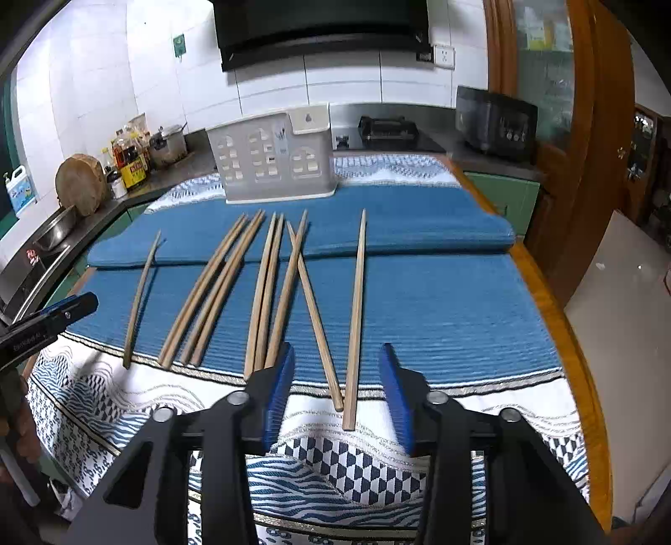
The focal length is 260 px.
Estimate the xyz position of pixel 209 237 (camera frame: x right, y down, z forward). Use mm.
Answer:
(-175, -67, 328)

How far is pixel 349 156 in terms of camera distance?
1.739 feet

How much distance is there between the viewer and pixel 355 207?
0.35 meters

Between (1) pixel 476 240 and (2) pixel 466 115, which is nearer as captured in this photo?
(1) pixel 476 240

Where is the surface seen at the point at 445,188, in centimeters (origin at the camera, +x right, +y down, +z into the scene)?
(18.3, -16.0, 37.7)

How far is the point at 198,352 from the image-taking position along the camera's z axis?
7.73 inches

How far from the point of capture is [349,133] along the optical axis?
2.866 ft

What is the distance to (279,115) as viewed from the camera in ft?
0.95

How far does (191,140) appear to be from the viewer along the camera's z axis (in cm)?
103.5

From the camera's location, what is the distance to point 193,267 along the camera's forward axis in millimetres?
295

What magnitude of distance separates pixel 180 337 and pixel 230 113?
1217 mm

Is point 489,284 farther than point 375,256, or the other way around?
point 375,256

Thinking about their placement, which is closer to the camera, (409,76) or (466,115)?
(466,115)

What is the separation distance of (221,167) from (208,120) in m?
1.00

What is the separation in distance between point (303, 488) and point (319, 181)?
14.55 inches

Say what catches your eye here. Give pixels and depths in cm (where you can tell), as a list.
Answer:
- white utensil holder (269, 159): 34.3 cm
- patterned blue-and-white cloth (126, 403)
- black appliance (495, 122): 55.9 cm
- wooden table (551, 304): 19.8 cm

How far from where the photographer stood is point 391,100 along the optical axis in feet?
3.00

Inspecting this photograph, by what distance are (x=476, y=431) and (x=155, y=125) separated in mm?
1653
